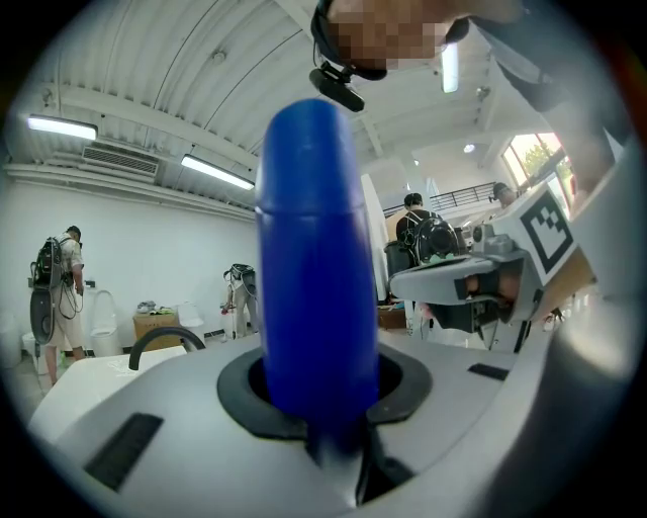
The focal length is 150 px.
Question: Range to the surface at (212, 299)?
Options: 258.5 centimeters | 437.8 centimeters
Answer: 258.5 centimeters

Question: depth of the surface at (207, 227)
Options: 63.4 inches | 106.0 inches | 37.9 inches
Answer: 106.0 inches

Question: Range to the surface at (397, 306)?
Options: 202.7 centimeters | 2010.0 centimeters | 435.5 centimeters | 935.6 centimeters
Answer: 202.7 centimeters

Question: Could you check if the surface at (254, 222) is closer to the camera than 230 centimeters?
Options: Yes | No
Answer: No

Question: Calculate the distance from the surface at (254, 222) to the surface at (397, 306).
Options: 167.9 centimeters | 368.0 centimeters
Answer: 368.0 centimeters

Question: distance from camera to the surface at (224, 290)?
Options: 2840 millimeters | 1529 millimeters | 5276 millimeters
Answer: 2840 millimeters

